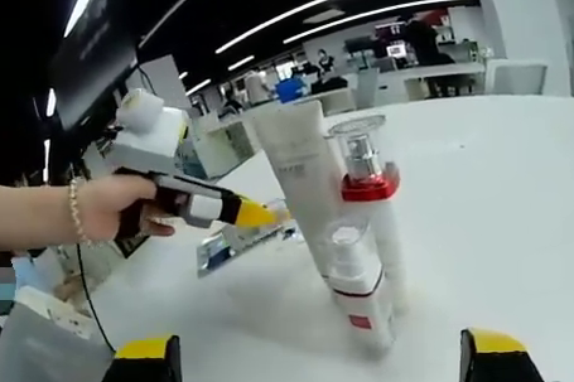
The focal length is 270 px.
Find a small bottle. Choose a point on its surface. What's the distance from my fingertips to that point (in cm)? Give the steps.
Where the fingertips would meet: at (341, 328), depth ≈ 12.8 cm
Small bottle: at (357, 283), depth ≈ 15.2 cm
Ahead = object depth - fingertip depth = 15.2 - 12.8 = 2.4 cm
Right of the fingertips ≈ 1.1 cm
Down from the fingertips ≈ -1.8 cm
Distance = √(ahead² + right² + down²) = √(2.4² + 1.1² + (-1.8)²) = 3.2 cm
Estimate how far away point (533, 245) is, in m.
0.224
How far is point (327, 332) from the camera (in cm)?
23.6
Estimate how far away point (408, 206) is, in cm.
37.0
